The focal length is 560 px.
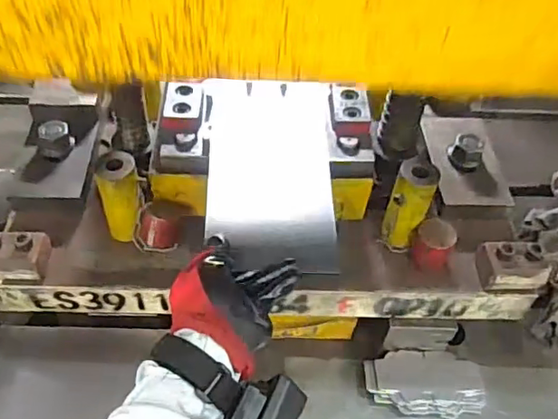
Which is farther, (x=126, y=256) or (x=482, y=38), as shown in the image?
(x=126, y=256)

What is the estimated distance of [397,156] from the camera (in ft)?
2.17

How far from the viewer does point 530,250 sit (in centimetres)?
57.7

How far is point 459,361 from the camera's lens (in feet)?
2.17

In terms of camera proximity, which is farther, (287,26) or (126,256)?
(126,256)

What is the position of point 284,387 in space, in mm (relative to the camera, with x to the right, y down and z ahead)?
(4, 123, 379)

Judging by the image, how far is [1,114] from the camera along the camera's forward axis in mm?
997

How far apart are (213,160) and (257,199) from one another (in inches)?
2.66

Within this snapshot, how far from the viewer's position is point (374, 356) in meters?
0.67

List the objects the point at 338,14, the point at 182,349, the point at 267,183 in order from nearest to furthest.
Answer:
the point at 338,14 < the point at 182,349 < the point at 267,183

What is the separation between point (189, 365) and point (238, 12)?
0.772 ft

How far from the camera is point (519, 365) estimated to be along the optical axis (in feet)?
2.23

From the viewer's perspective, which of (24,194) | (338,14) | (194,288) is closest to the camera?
(338,14)

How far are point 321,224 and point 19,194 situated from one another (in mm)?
340

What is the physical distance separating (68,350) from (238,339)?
26.9 cm

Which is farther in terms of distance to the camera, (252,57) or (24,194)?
(24,194)

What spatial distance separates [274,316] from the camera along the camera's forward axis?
600 millimetres

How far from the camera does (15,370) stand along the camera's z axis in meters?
0.53

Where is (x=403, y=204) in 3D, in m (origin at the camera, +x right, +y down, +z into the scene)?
(0.124, -0.004, 0.570)

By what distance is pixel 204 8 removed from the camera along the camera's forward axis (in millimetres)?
217

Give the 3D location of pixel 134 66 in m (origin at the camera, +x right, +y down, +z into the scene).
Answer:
(-0.059, -0.058, 0.233)

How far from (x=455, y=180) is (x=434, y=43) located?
0.47 m

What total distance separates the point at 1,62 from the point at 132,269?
39.4cm
